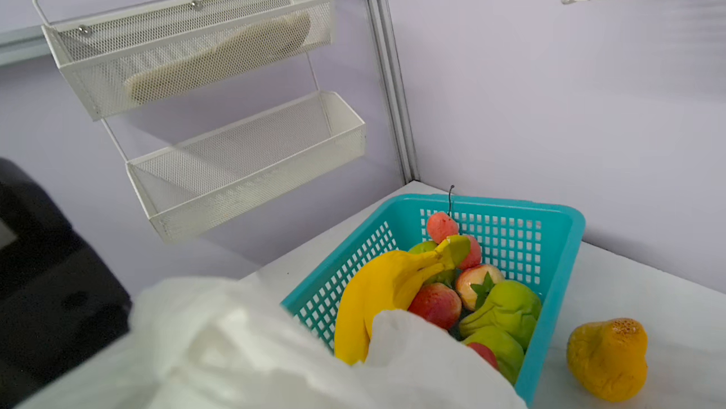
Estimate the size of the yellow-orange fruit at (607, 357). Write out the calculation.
Real size: about 6.9 cm
Opposite edges: (607, 321), (607, 401)
Size in the image = 401 - 321 = 80 px
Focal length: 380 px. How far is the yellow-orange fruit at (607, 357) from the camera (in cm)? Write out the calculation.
Distance = focal length * real size / size in the image = 380 * 6.9 / 80 = 32.8 cm
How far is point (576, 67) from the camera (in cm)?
46.8
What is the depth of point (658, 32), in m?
0.384
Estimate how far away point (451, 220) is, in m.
0.484
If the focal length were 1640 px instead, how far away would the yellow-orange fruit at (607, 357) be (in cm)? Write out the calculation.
Distance = focal length * real size / size in the image = 1640 * 6.9 / 80 = 141.4 cm
